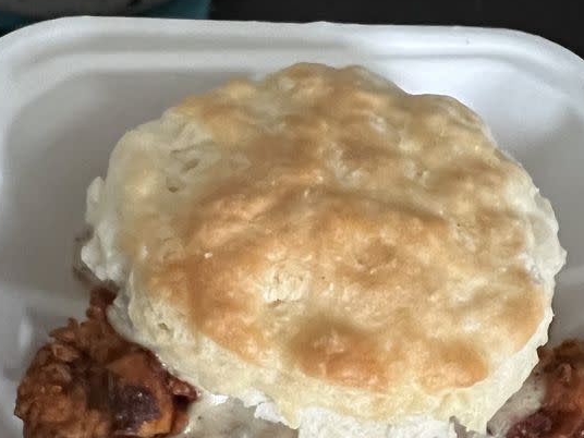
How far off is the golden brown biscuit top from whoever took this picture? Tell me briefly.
It's 28.0 cm away.
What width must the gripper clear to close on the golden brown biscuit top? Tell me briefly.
Around 9.7 cm, I'd say.
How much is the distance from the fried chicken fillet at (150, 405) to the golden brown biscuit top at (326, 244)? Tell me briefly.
5.0 cm
